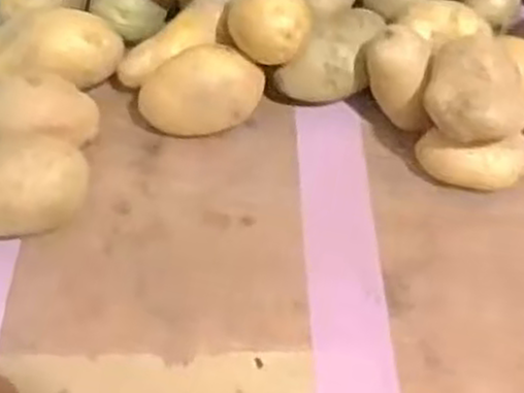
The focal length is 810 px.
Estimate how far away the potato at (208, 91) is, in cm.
56.9
